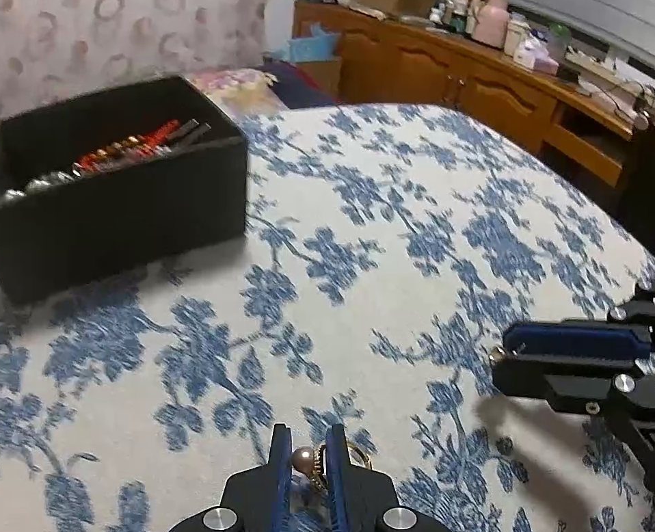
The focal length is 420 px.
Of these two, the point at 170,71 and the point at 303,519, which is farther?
the point at 170,71

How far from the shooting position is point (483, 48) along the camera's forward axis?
4.517 ft

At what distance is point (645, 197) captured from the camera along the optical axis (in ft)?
1.99

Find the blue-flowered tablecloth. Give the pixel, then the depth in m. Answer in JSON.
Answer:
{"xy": [145, 388], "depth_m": 0.145}

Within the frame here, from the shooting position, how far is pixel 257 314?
181mm

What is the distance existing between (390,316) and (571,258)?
163 mm

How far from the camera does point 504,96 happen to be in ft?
4.12

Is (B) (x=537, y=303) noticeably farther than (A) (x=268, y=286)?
Yes

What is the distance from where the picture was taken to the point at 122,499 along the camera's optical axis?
111 mm

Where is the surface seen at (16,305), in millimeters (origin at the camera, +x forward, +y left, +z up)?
(160, 147, -13)

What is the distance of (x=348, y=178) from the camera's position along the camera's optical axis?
0.28 metres

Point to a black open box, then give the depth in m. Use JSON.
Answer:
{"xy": [111, 186], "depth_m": 0.157}

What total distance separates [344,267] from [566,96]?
48.91 inches

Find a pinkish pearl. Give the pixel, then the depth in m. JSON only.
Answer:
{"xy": [310, 461], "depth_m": 0.125}

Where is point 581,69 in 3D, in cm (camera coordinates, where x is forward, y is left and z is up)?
(132.4, -99.9, 82.4)

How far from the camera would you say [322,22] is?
6.151 feet

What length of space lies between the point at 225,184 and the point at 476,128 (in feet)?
1.07

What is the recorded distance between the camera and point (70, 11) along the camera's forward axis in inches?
53.90

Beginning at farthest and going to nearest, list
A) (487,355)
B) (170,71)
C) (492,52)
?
(170,71), (492,52), (487,355)

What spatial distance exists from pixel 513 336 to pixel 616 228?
261 mm

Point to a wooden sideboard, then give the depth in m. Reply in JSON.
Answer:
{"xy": [502, 80], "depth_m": 1.243}
